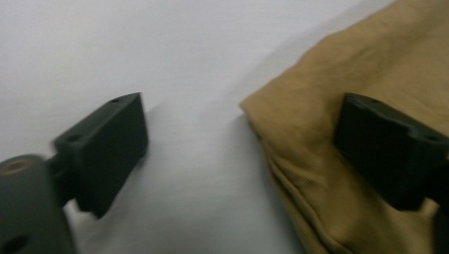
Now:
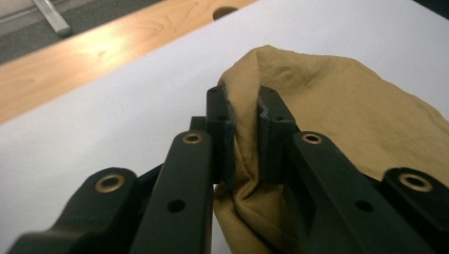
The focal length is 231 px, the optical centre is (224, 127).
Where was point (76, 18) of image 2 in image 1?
out of view
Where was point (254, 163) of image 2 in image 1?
moved
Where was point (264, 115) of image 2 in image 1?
on the gripper
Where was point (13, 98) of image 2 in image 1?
out of view
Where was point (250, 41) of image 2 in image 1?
out of view
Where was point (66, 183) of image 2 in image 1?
[25, 116]
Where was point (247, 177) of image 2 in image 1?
moved
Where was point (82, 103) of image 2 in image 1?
out of view
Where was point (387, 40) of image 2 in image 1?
out of view
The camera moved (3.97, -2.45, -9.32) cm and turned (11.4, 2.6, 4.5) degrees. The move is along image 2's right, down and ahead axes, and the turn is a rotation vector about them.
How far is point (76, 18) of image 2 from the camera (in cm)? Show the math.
Same point in image 1: out of view, so can't triangulate
Estimated depth ≈ 123.9 cm
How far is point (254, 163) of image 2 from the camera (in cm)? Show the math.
Same point in image 1: it moved, so can't triangulate
Estimated depth ≈ 9.3 cm
